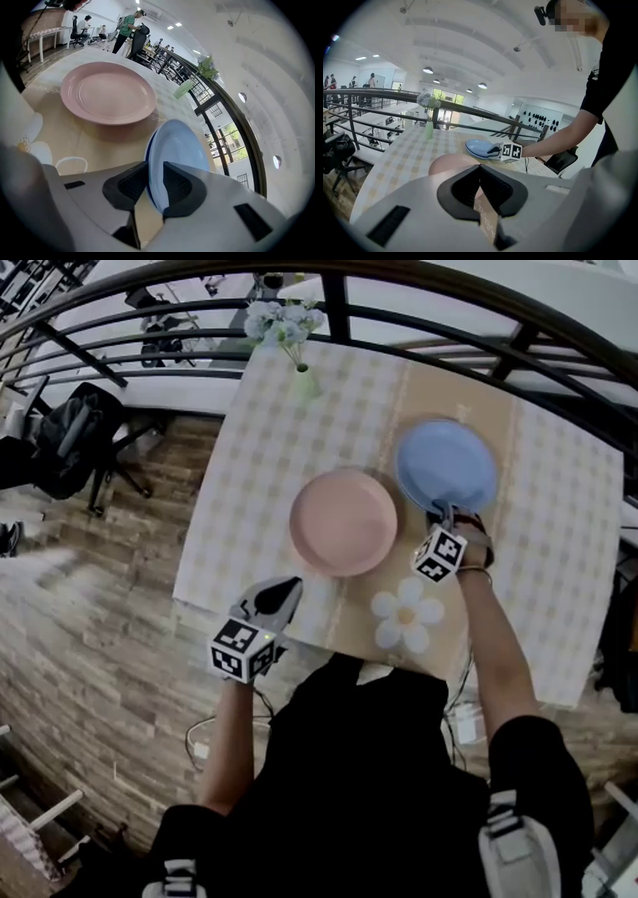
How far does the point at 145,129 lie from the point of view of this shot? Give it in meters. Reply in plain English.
Estimated at 0.188 metres.

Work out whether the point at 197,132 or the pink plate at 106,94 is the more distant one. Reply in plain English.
The point at 197,132 is deeper.

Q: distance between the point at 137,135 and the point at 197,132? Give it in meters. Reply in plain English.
My estimate is 0.339 metres.

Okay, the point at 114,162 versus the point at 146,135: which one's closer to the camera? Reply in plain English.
That would be the point at 114,162.

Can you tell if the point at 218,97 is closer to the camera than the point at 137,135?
No

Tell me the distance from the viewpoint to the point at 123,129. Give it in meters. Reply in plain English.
Its depth is about 0.154 metres.

